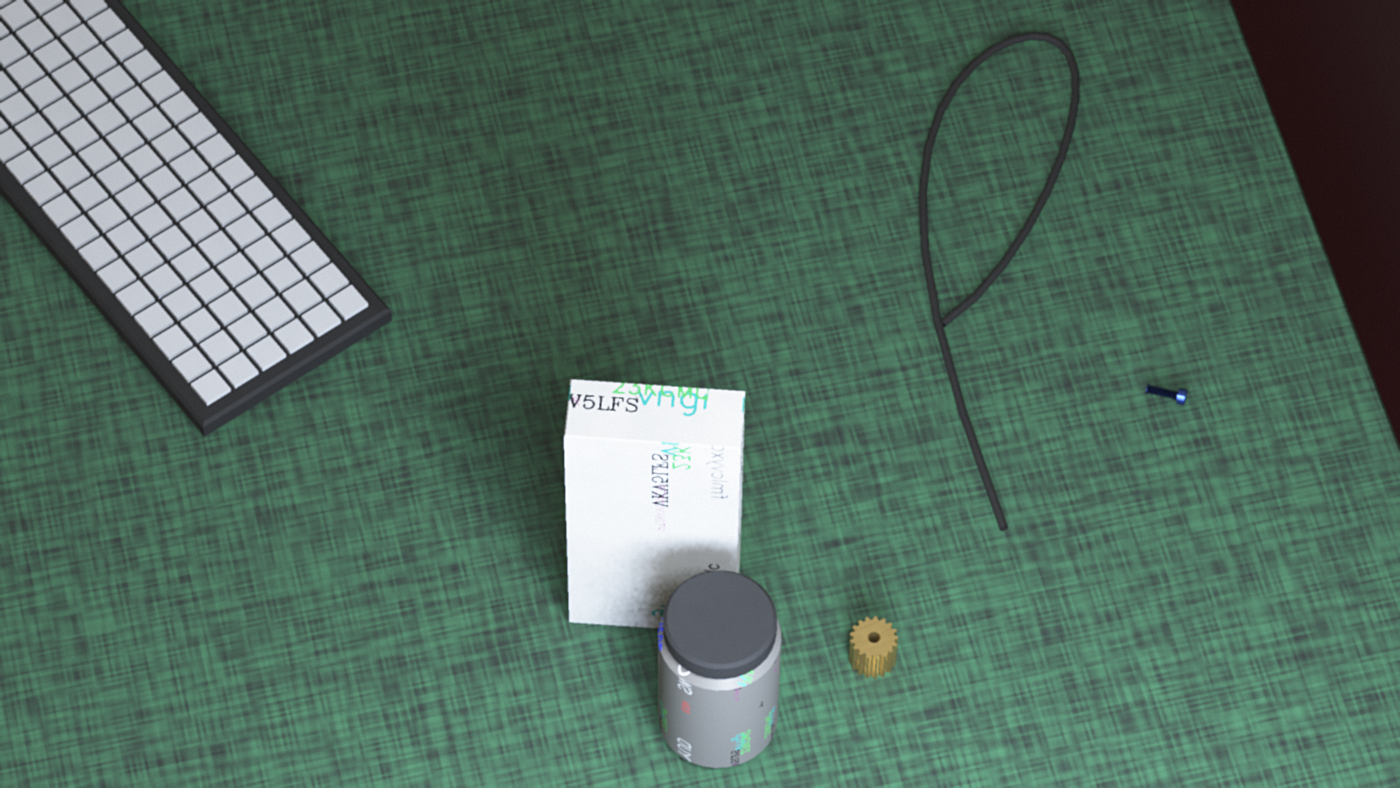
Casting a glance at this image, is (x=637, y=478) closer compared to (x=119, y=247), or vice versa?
(x=637, y=478)

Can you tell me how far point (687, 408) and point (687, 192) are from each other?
0.33 m

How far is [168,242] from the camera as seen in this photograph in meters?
2.87

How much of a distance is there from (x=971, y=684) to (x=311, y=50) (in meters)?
0.57

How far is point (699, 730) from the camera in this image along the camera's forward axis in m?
2.67

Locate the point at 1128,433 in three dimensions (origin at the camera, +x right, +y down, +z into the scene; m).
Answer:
(0.242, 0.022, 2.823)

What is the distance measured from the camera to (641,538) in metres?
2.67

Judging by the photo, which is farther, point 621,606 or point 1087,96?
point 1087,96

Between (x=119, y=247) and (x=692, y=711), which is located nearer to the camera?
(x=692, y=711)

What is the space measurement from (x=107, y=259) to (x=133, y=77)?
0.13 m

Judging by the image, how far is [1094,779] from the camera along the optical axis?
8.872 ft

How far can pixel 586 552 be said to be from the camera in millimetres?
2688

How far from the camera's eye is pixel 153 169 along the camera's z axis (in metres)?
2.90

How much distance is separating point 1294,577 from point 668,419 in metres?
0.40

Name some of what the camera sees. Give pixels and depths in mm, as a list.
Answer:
- box [648,495]: 2633 mm

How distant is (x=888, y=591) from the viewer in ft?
9.08

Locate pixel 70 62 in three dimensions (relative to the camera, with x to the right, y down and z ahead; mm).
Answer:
(-370, -195, 2935)

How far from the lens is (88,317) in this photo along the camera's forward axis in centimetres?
285.9
